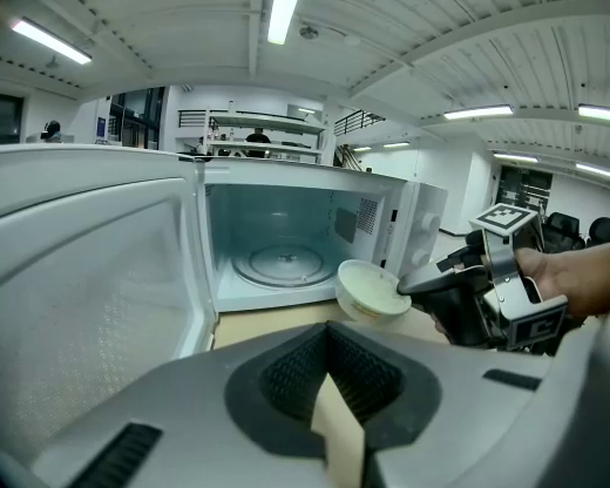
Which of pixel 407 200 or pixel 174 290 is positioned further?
pixel 407 200

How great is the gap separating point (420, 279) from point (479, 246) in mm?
78

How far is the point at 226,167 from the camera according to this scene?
8.28 inches

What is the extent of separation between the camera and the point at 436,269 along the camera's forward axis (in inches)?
6.77

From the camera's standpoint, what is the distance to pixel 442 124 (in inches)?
114.64

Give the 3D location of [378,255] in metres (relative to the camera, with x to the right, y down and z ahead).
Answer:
(0.145, 0.023, 0.334)

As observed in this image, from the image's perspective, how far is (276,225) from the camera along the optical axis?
1.732ft

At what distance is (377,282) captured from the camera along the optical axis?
227mm

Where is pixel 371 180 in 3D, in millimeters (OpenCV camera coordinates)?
(106, -104, 264)

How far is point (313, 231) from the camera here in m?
0.558

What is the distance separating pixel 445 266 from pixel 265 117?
10.028 feet

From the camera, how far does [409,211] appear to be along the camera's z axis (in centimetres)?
28.4

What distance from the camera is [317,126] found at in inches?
103.97

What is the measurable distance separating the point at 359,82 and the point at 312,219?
363.1cm

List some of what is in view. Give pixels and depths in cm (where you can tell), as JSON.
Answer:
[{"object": "bowl", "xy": [371, 290], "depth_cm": 21.1}, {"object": "open door", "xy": [68, 268]}]

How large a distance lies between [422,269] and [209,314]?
307mm

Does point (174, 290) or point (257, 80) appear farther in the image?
point (257, 80)
